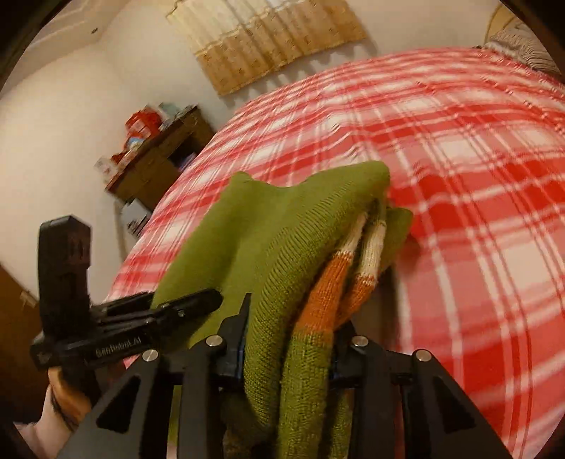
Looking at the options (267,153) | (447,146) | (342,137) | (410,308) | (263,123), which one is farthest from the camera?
(263,123)

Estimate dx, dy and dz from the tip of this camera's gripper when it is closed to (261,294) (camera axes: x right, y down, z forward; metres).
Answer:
(-0.010, -0.017, -0.050)

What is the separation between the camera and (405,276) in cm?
14.0

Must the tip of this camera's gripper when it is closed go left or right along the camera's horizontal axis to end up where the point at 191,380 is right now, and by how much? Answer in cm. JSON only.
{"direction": "left", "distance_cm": 3.1}

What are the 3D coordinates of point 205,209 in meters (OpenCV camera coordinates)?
(-0.146, -0.061, 0.380)

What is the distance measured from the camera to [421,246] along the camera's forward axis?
0.482 feet

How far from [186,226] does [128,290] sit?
182 mm

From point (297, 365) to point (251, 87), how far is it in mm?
2276

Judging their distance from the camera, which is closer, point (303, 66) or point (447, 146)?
point (447, 146)

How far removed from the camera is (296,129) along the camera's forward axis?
0.421m

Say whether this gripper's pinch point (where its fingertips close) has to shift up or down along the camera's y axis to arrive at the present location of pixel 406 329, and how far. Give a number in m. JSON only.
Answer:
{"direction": "down", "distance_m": 0.020}

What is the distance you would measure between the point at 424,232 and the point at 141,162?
5.866 feet

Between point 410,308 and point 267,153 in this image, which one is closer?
point 410,308

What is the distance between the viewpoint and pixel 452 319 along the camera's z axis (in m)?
0.103

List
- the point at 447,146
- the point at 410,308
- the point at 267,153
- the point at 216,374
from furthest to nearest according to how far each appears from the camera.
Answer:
1. the point at 267,153
2. the point at 447,146
3. the point at 410,308
4. the point at 216,374

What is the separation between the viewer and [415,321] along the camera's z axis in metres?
0.115

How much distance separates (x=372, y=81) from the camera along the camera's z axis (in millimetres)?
451

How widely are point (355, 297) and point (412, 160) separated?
20.4 cm

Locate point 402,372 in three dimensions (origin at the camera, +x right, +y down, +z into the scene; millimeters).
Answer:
(43, 48, 60)

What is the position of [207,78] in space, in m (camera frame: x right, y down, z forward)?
(-0.785, -1.649, 1.632)

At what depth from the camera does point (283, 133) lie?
43.8 cm

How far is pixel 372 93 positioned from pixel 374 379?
21.10 inches

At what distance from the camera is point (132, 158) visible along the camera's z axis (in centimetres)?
124.8

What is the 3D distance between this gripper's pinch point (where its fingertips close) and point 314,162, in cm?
22.8

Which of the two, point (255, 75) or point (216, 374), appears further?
point (255, 75)

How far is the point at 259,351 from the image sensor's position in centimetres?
7.0
